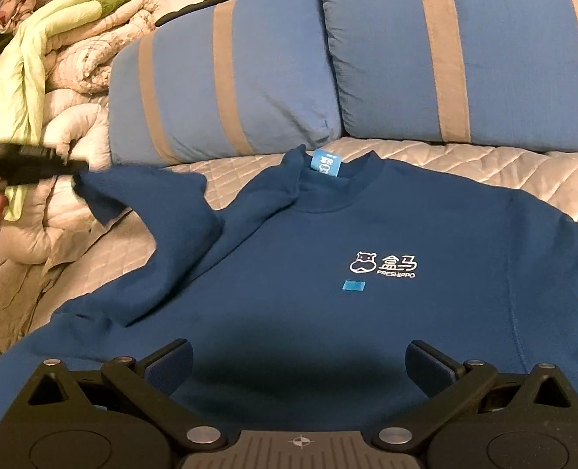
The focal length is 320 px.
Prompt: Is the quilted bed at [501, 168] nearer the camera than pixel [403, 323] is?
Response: No.

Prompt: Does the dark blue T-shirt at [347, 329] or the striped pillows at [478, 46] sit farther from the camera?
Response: The striped pillows.

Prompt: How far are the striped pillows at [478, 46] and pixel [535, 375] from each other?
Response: About 16.3 inches.

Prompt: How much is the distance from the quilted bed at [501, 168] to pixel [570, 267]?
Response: About 7.5 inches.

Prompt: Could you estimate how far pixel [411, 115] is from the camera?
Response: About 16.5 inches.

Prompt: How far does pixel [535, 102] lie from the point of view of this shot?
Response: About 11.9 inches.

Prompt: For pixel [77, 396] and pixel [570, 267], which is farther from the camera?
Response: Pixel [570, 267].

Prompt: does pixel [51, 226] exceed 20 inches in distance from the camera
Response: Yes.

